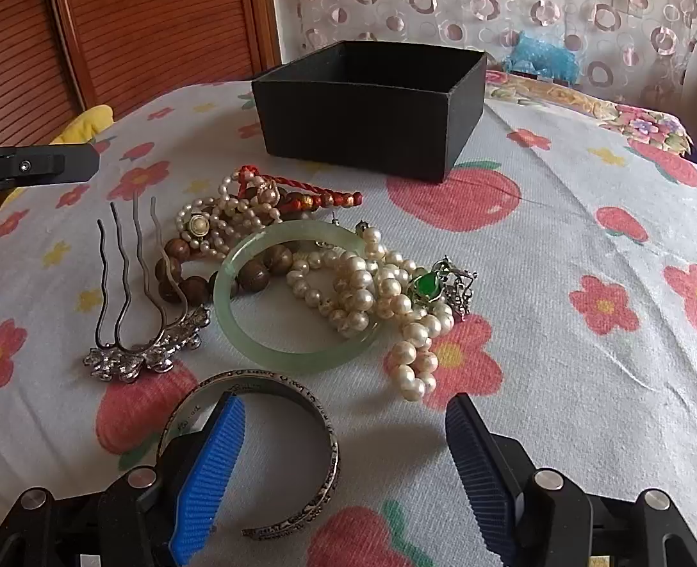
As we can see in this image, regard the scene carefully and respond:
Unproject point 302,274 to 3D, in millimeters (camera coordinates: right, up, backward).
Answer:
(-20, 4, -173)

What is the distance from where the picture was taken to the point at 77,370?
148 mm

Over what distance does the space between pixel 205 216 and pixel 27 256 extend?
0.17m

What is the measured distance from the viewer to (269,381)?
0.426 ft

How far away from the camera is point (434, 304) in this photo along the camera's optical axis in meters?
0.15

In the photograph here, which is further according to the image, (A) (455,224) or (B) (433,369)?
(A) (455,224)

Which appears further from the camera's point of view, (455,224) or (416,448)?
(455,224)

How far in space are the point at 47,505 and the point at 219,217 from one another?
6.37 inches

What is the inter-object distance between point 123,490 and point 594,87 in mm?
2226

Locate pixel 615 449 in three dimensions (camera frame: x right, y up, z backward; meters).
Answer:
(0.094, -0.057, -0.107)

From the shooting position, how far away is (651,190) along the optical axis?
217mm

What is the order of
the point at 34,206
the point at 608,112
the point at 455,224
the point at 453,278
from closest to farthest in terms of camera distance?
the point at 453,278 < the point at 455,224 < the point at 34,206 < the point at 608,112

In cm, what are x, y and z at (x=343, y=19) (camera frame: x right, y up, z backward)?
(-2.4, 149.6, -187.8)

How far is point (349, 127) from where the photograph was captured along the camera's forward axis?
0.22 metres

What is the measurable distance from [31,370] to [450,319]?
0.654 ft

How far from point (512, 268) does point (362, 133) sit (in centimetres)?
11.5

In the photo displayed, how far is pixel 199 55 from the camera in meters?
1.02

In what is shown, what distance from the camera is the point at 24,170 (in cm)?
12.3

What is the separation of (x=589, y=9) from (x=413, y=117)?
2017 millimetres

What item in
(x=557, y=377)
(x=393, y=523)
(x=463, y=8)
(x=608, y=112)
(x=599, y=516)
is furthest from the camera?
(x=463, y=8)

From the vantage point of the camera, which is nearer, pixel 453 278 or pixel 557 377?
pixel 557 377

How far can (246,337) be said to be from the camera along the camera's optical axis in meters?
0.14

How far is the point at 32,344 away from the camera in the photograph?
0.16 meters
